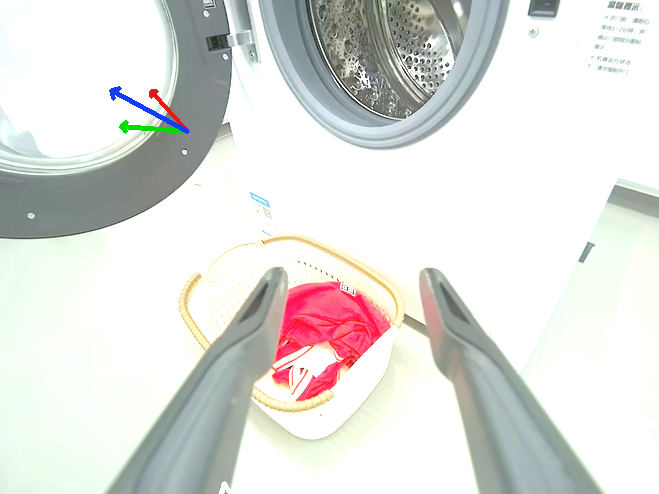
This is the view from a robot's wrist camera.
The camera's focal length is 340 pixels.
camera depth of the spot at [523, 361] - 430 mm.
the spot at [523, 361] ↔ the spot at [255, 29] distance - 568 mm.
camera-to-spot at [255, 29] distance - 457 mm.
